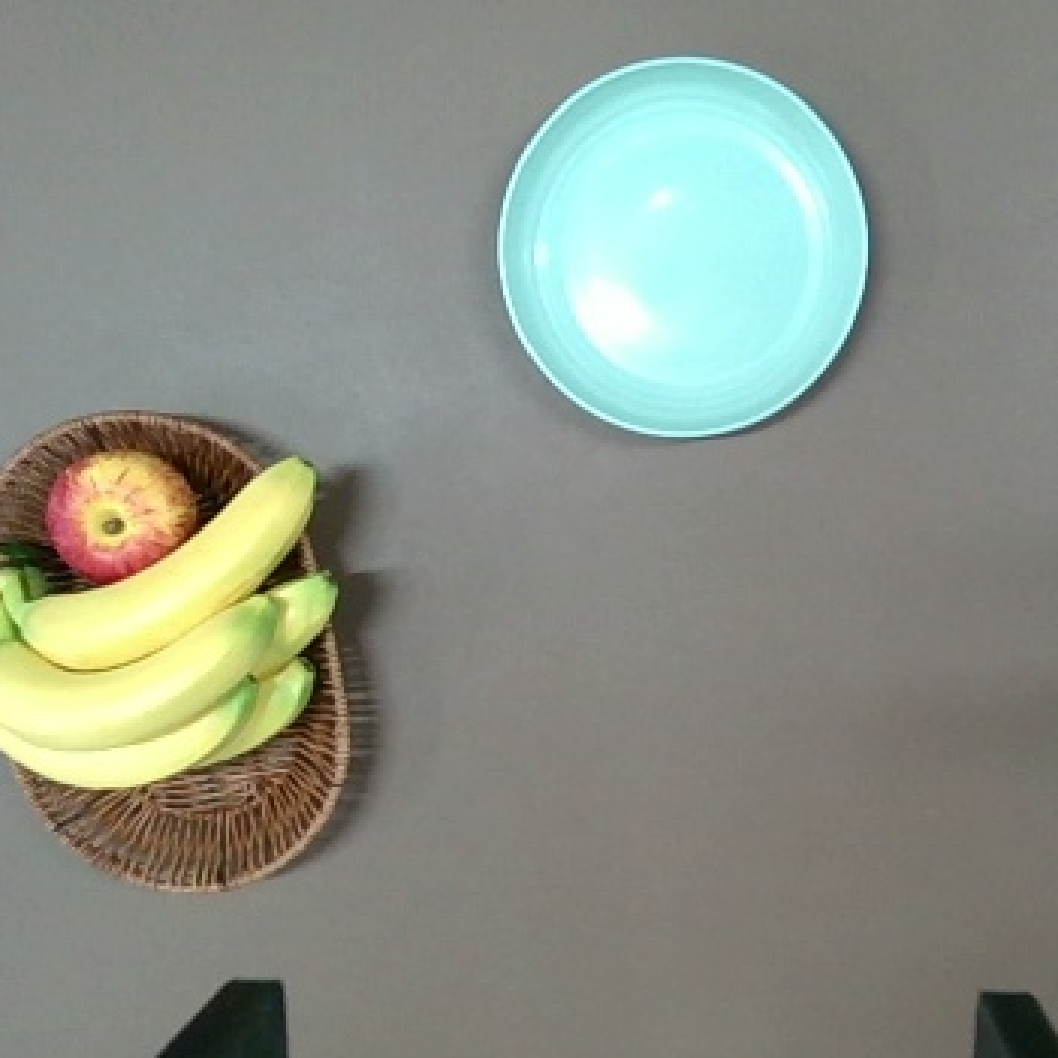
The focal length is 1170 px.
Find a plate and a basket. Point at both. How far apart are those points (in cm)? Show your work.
Plate: at (688, 248), depth ≈ 64.7 cm
Basket: at (188, 818), depth ≈ 70.2 cm
Difference in the image plane ≈ 44.5 cm
Depth difference = 70.2 - 64.7 = 5.5 cm
Total distance = sqrt(difference in the image plane^2 + depth difference^2) = sqrt(44.5^2 + 5.5^2) = 44.8 cm
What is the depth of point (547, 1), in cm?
63.3
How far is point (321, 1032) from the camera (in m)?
0.732
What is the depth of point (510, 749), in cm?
69.8
